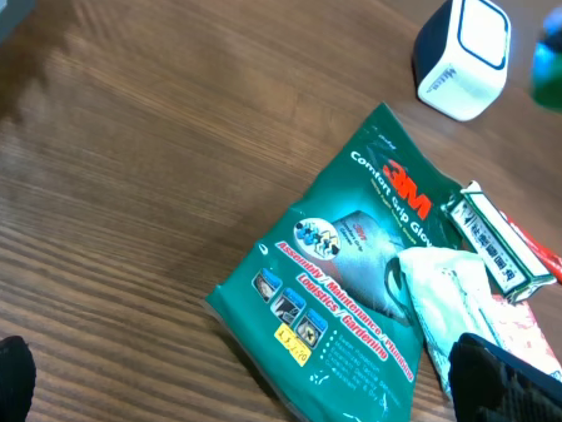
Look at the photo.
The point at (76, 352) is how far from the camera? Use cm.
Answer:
19.1 centimetres
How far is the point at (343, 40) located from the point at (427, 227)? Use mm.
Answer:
251 millimetres
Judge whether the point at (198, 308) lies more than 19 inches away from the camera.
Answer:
no
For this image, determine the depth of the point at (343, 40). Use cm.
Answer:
48.0 centimetres
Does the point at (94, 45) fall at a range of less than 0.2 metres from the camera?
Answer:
no
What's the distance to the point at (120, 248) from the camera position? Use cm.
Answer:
22.7 centimetres
